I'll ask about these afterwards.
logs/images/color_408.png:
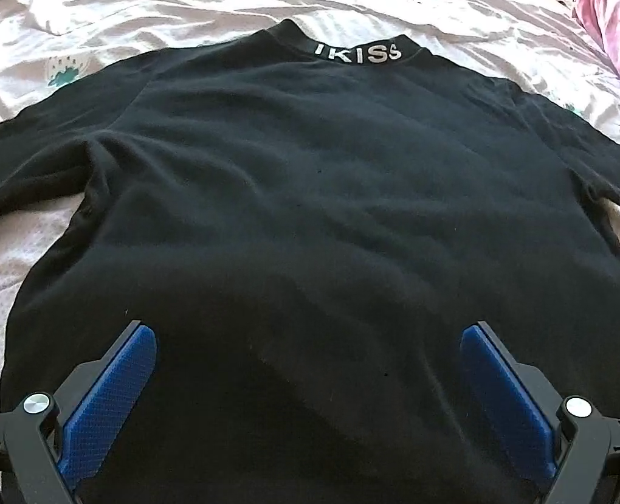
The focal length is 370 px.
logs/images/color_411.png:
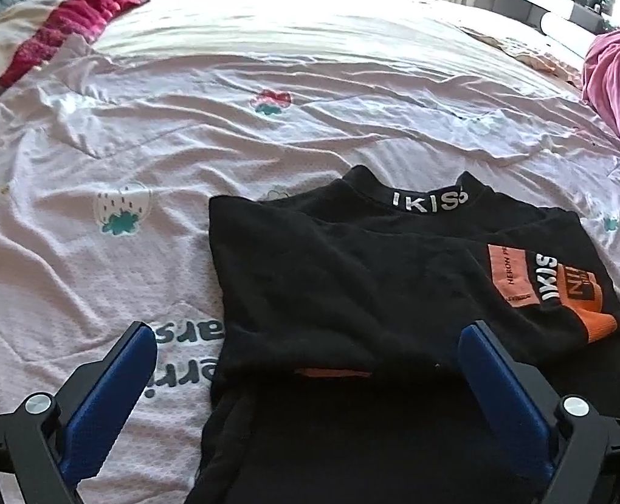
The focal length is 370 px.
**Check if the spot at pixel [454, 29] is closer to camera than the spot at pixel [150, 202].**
No.

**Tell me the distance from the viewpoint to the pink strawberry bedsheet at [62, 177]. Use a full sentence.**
The image puts the pink strawberry bedsheet at [62, 177] at a depth of 332 mm.

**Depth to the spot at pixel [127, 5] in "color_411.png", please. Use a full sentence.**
In camera coordinates, the spot at pixel [127, 5] in "color_411.png" has a depth of 794 mm.

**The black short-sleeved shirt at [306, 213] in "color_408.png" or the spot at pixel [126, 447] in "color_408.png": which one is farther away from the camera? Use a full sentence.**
As for the black short-sleeved shirt at [306, 213] in "color_408.png" and the spot at pixel [126, 447] in "color_408.png", the farther away is the black short-sleeved shirt at [306, 213] in "color_408.png".

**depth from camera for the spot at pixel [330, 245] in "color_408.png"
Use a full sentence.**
The z-distance from the camera to the spot at pixel [330, 245] in "color_408.png" is 205 mm.

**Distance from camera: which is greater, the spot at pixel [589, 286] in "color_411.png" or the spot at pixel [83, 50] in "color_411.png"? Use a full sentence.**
Given the spot at pixel [589, 286] in "color_411.png" and the spot at pixel [83, 50] in "color_411.png", the farther one from the lens is the spot at pixel [83, 50] in "color_411.png".

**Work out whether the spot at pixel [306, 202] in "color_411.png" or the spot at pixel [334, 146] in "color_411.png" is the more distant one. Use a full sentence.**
Between the spot at pixel [306, 202] in "color_411.png" and the spot at pixel [334, 146] in "color_411.png", the one lying at greater depth is the spot at pixel [334, 146] in "color_411.png".

